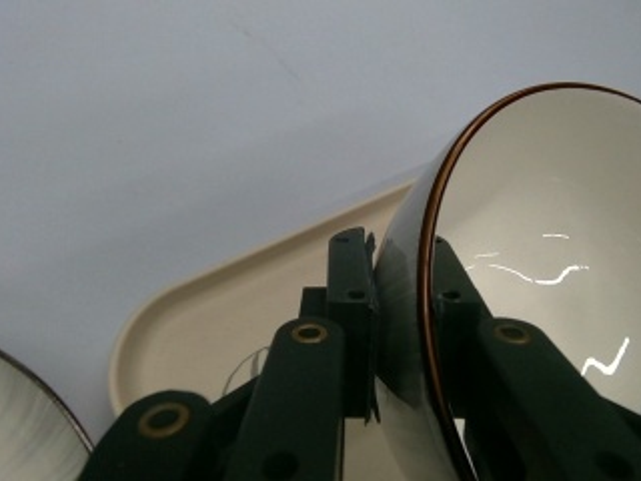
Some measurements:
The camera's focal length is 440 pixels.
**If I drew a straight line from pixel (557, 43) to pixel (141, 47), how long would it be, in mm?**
About 318 mm apart.

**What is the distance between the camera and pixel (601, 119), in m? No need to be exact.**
Somewhere near 0.10 m.

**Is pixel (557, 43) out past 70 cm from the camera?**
no

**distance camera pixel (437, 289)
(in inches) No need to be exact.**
Depth: 3 in.

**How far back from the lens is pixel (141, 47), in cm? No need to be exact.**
It's roughly 23 cm from the lens.

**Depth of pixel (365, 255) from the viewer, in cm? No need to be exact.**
About 9 cm.

